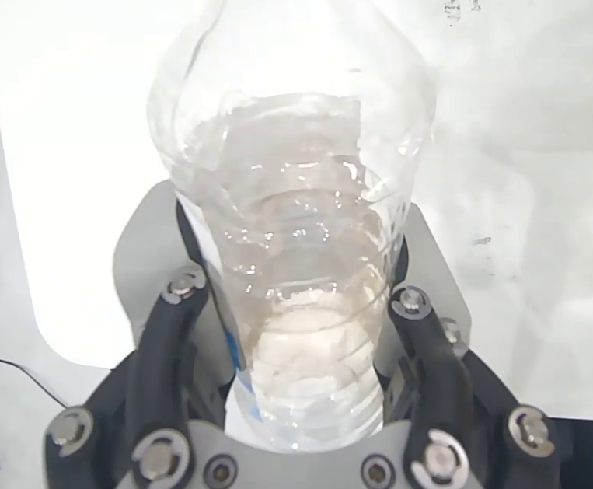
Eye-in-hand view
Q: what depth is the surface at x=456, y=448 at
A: Close to 63 millimetres.
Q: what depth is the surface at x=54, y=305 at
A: Close to 389 millimetres.
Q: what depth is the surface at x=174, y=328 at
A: Close to 86 millimetres.
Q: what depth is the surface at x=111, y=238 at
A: Close to 348 millimetres.
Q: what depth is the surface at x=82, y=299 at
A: Close to 377 millimetres.
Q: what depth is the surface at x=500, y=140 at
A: Close to 252 millimetres.
